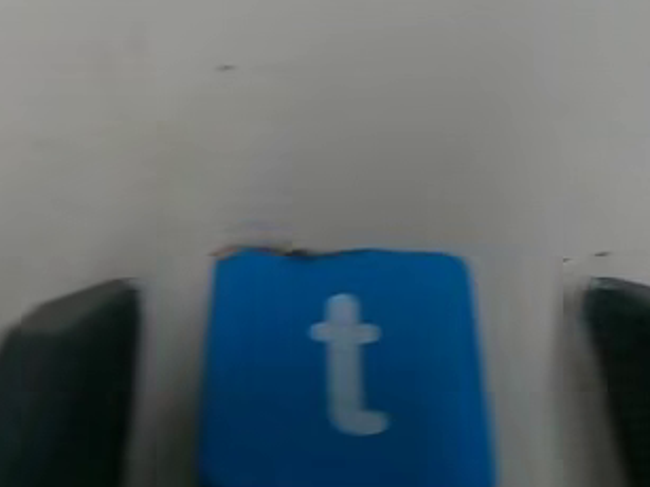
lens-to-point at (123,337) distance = 9.2 cm
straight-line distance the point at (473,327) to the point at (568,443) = 1.8 cm
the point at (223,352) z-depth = 8.5 cm
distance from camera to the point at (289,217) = 10.8 cm
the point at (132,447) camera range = 8.9 cm
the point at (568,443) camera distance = 9.4 cm
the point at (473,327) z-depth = 9.0 cm
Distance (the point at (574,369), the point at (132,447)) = 5.1 cm
